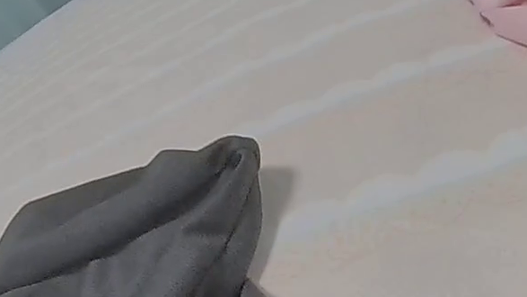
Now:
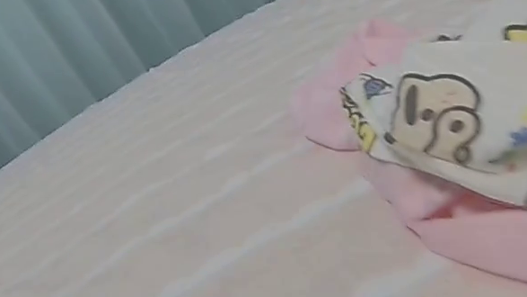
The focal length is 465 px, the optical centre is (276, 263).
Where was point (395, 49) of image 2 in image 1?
out of view
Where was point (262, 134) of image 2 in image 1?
out of view
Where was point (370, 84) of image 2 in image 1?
out of view
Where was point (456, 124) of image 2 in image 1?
out of view
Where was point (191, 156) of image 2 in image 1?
out of view
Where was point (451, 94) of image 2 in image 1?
out of view
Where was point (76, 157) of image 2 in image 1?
out of view
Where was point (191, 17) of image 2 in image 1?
out of view
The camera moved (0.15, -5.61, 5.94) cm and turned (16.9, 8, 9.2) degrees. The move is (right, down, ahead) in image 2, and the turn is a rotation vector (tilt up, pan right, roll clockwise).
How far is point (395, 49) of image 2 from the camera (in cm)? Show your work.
In image 1: out of view, so can't triangulate
Depth by eye ≈ 25.9 cm
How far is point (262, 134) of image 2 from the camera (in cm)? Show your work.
In image 1: out of view, so can't triangulate
Depth by eye ≈ 35.6 cm
